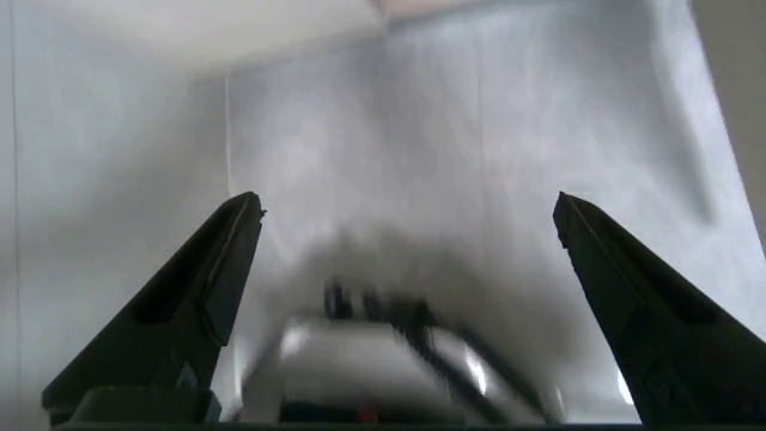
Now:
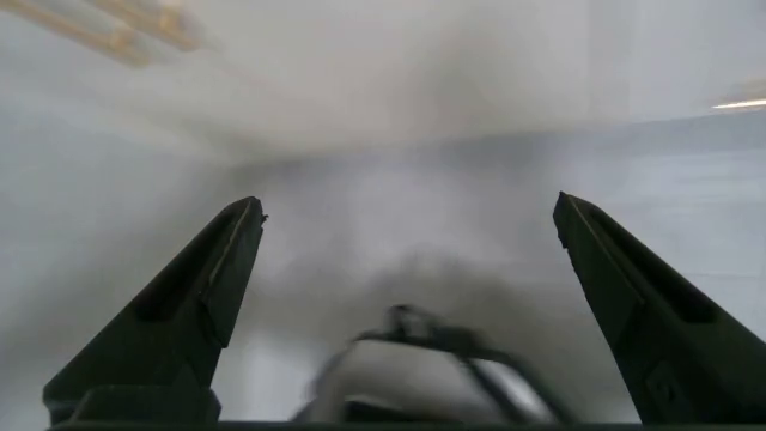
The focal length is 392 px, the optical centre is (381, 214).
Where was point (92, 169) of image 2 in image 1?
out of view
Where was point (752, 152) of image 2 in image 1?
out of view
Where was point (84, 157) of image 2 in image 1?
out of view
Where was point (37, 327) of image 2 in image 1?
out of view
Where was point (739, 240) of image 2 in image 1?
out of view
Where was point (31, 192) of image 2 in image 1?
out of view
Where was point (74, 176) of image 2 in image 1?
out of view
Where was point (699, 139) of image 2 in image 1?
out of view
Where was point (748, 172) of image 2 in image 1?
out of view
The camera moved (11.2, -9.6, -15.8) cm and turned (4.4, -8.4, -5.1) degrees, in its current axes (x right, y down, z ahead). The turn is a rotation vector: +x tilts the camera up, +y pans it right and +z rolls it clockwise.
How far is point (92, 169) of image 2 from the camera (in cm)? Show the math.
Same point in image 1: out of view, so can't triangulate
Estimated depth ~ 66.4 cm
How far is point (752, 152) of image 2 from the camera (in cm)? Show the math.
Same point in image 1: out of view, so can't triangulate
Estimated depth ~ 57.5 cm
